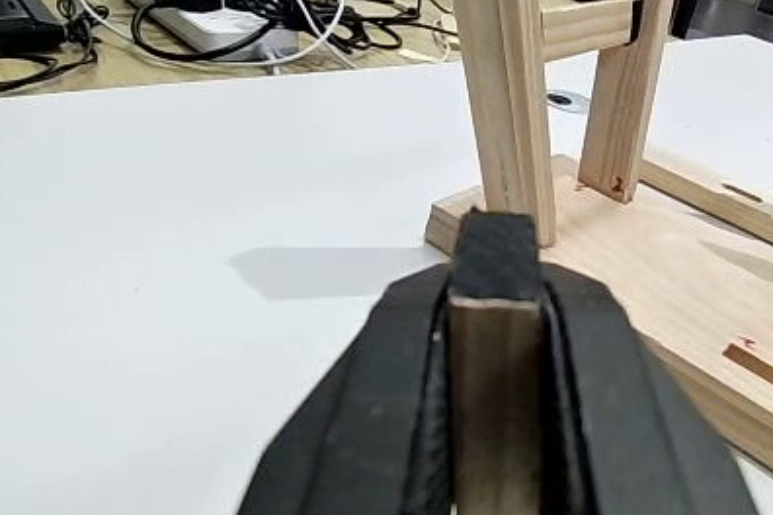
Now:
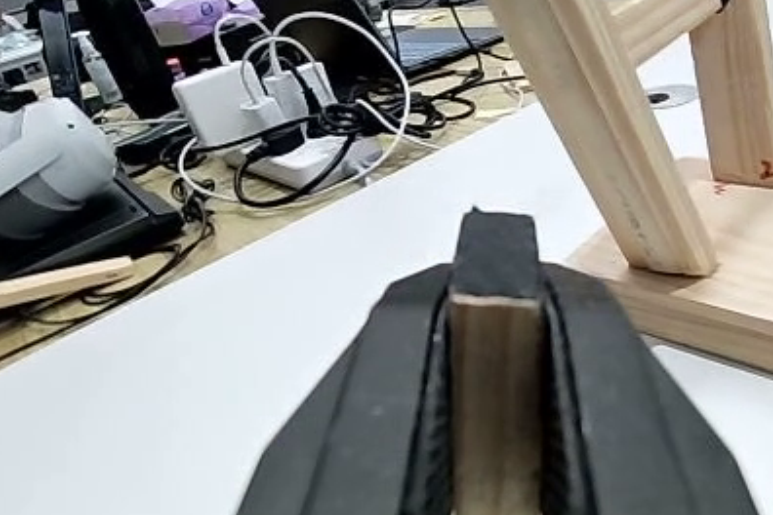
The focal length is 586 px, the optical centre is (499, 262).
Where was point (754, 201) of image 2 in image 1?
[599, 206]
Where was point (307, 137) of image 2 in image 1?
[225, 5]
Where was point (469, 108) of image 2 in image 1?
[396, 42]
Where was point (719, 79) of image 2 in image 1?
[608, 99]
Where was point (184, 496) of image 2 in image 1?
[18, 289]
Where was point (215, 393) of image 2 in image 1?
[69, 210]
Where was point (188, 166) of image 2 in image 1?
out of view
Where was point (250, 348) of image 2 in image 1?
[115, 182]
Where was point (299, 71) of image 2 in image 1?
out of view
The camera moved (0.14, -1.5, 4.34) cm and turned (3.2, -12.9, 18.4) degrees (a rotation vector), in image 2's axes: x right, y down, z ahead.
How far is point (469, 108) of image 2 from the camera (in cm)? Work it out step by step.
Same point in image 1: (396, 42)
Lens distortion: small
With the camera's turn undone = (396, 42) rotated by (-3.2, 12.9, -18.4) degrees = (471, 104)
Parallax in y = 104 - 108 = -4 px, too small to triangulate
Estimated depth ≈ 65.4 cm
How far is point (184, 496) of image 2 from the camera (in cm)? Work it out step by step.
Same point in image 1: (18, 289)
Lens distortion: small
With the camera's turn undone = (18, 289) rotated by (-3.2, 12.9, -18.4) degrees = (234, 428)
Parallax in y = 428 - 496 = -68 px
Pixels from centre = 428 - 262 = 166 px
Depth = (focal length * move down - pixels from centre * move ahead) / parallax = (586 * (-1.5) - 166 * 4.34) / (-68) = (-879 - 720.44) / (-68) = -1599.44 / (-68) = 23.5 cm
